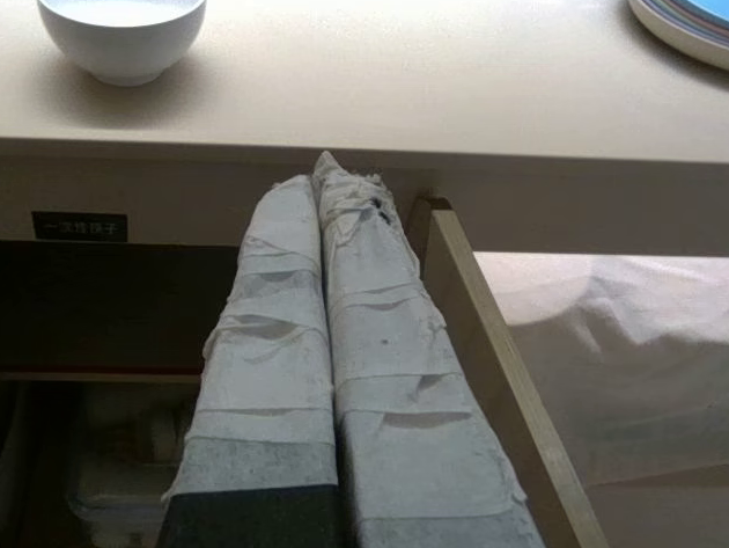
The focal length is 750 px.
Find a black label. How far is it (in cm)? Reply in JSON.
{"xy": [80, 225], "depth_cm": 55.4}
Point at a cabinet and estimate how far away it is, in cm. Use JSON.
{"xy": [58, 324], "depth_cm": 92.0}
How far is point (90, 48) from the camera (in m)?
0.48
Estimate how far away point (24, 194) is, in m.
0.53
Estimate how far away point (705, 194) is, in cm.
53.7
